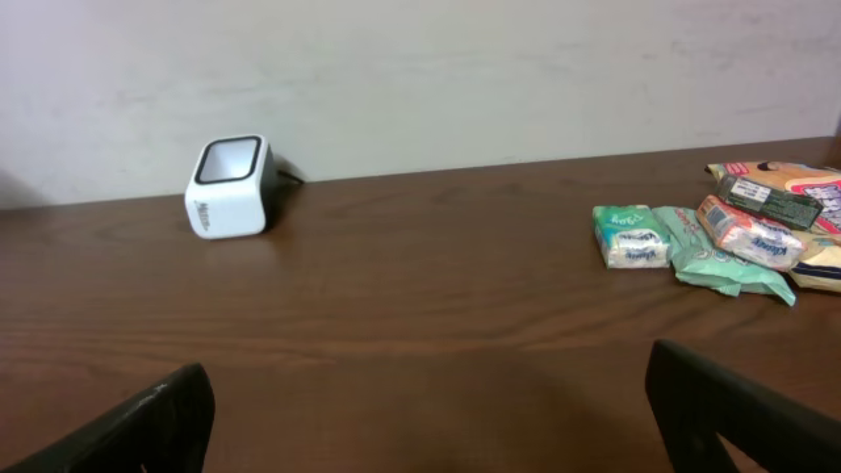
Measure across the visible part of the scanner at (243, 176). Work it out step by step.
Real size ≈ 13.4 cm
Opposite edges: (197, 235), (270, 144)
Size in pixels = √((270 − 197)² + (235 − 144)²) = 117 px
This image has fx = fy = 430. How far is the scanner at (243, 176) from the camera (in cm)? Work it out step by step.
Distance from the camera = focal length × real size ÷ size in pixels = 430 × 13.4 ÷ 117 = 49.2 cm
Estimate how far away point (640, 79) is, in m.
0.526
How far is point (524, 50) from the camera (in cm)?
50.1
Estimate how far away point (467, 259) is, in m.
0.422
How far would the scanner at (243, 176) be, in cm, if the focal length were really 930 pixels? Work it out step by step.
Distance from the camera = focal length × real size ÷ size in pixels = 930 × 13.4 ÷ 117 = 106.5 cm
